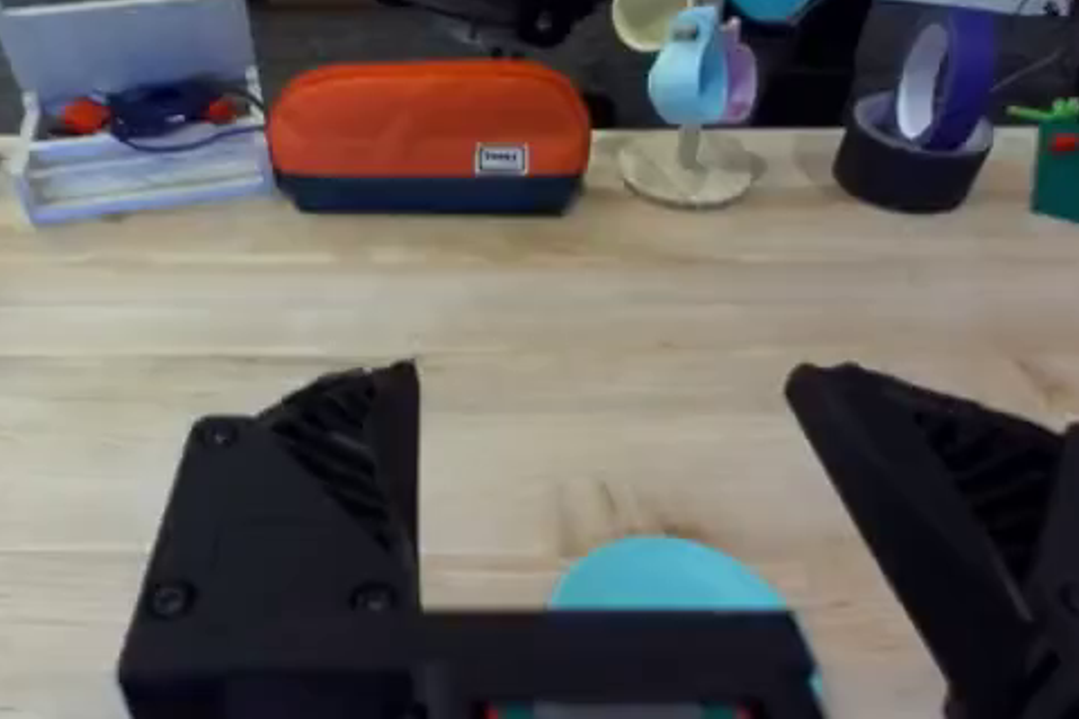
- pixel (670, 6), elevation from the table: 12.5 cm
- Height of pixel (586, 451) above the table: 0.0 cm
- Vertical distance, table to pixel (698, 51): 11.7 cm
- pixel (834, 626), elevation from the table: 0.0 cm
